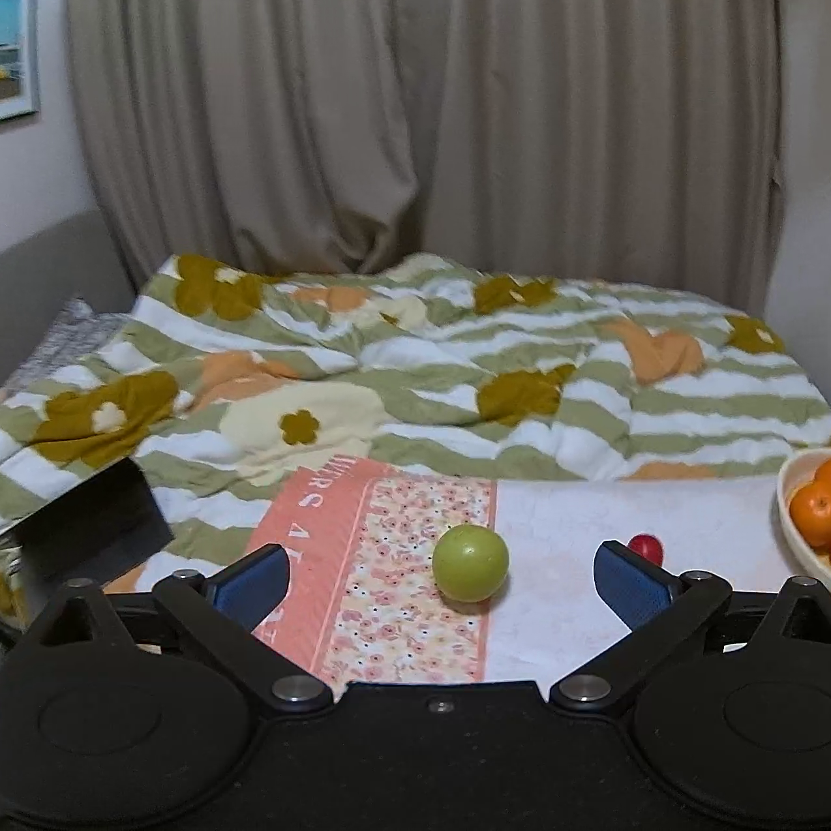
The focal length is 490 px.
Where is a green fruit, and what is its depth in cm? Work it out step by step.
Pixel: (469, 558)
Edges: (470, 524), (470, 602)
Apparent size = 602 - 524 = 78 px
Actual size ~ 5.4 cm
Distance from the camera = focal length * actual size / apparent size = 490 * 5.4 / 78 = 33.9 cm
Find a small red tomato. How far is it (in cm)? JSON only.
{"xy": [647, 541], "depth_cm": 34.8}
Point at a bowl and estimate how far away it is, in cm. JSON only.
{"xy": [800, 467], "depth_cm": 39.4}
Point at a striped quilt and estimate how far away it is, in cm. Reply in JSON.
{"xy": [234, 379], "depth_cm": 88.5}
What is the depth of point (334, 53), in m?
0.955
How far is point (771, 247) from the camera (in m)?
1.152
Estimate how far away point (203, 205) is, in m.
1.243
